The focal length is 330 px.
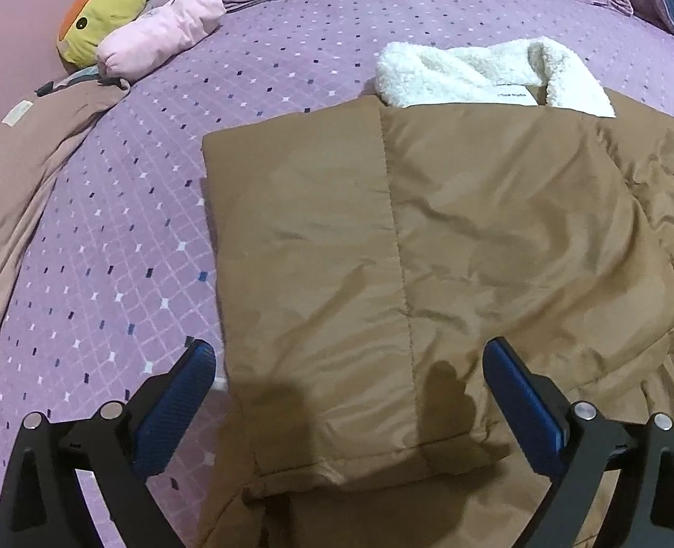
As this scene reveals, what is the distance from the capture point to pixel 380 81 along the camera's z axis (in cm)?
26.2

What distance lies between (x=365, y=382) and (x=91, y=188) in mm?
422

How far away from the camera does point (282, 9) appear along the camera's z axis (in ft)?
1.77

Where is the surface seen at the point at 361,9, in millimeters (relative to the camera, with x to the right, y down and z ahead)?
(42, -498, 471)

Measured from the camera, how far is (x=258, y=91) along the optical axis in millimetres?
353

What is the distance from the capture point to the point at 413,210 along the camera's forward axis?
18.2cm

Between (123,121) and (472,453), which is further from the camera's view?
(123,121)

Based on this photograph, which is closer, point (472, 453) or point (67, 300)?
point (472, 453)

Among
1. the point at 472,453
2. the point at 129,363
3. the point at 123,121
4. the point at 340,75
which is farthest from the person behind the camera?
the point at 123,121

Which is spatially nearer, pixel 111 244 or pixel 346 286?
pixel 346 286

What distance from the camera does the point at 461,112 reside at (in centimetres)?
20.1

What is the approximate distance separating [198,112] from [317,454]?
0.40m

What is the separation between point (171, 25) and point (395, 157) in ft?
2.05

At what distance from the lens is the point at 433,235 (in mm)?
172

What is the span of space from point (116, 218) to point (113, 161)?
0.13 metres

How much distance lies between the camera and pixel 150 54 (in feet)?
1.51

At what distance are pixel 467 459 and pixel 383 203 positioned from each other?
0.15 m

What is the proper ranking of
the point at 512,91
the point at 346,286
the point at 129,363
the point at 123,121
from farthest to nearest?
the point at 123,121
the point at 512,91
the point at 129,363
the point at 346,286

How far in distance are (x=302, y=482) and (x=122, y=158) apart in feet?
1.41

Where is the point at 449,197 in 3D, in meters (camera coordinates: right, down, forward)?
(0.065, -0.044, 0.178)

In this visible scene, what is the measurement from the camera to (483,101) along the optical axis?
0.23 m

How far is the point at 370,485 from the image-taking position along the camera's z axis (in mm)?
128

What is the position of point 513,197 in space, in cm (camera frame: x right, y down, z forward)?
(10.4, -4.3, 16.9)
